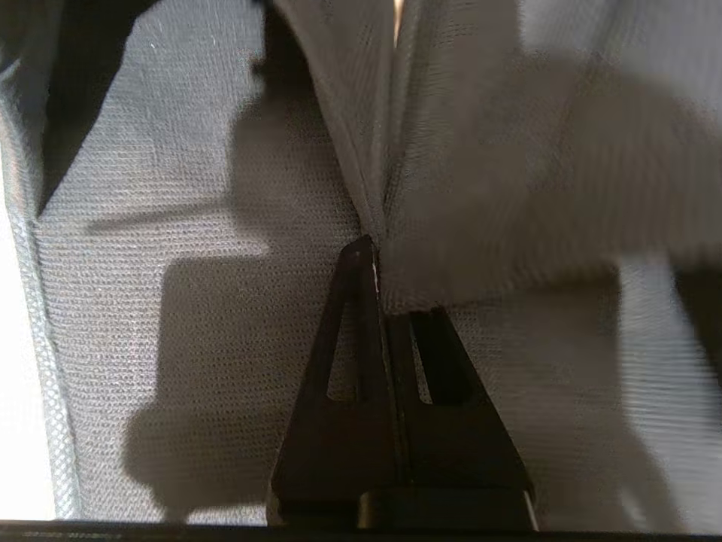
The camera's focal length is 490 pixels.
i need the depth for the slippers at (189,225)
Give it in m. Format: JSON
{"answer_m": 0.160}
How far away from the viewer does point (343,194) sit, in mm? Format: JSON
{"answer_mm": 169}
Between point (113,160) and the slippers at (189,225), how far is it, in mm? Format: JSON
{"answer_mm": 33}
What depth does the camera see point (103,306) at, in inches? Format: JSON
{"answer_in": 6.1}
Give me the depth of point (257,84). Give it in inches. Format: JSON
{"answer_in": 6.6}
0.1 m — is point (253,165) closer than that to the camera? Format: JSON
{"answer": false}
